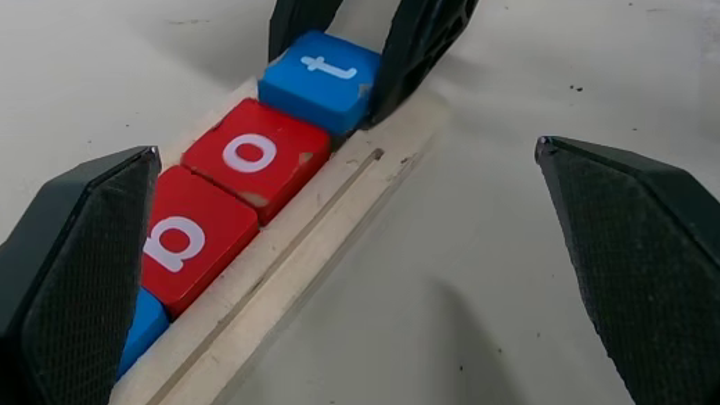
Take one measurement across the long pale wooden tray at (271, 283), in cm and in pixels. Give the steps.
Actual span ≈ 1.9 cm
Edges: (239, 257), (297, 304)
Apparent span = sqrt((297 - 239)^2 + (304 - 257)^2) = 75 px
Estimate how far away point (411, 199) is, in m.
0.15
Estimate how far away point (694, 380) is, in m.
0.06
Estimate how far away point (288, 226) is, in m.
0.14
